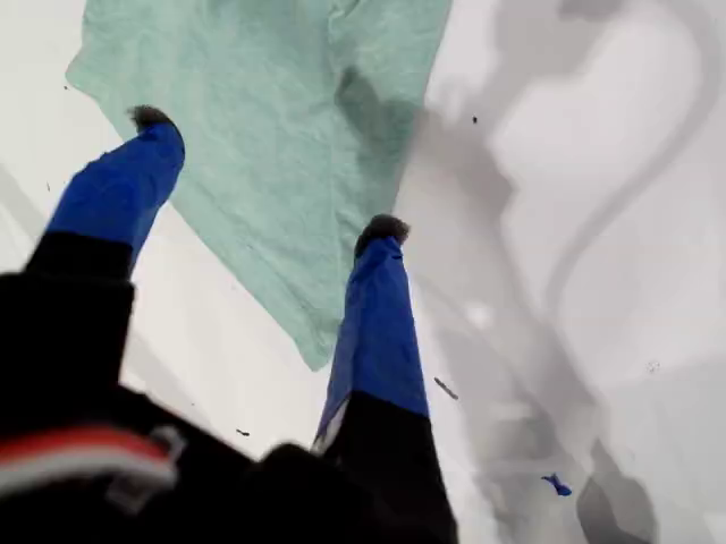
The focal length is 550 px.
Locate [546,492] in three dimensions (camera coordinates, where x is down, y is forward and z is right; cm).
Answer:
(11.4, 29.0, 9.6)

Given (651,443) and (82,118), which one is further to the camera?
(82,118)

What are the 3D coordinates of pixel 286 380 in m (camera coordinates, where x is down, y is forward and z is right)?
(0.070, 0.364, -0.048)

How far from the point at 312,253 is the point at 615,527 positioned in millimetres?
211

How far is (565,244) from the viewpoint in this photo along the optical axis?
0.255 m

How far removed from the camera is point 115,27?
0.332m

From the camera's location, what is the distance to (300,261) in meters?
0.326

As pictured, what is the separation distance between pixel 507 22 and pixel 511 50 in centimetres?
1.2

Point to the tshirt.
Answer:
(284, 68)

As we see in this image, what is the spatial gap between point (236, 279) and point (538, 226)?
0.194m

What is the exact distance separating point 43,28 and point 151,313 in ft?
0.656

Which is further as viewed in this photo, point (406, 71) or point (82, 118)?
point (82, 118)

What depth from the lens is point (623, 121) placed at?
0.232 meters

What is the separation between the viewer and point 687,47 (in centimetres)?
21.7

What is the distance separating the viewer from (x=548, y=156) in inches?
9.78

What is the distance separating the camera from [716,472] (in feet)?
0.831

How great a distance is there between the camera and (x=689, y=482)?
259 millimetres
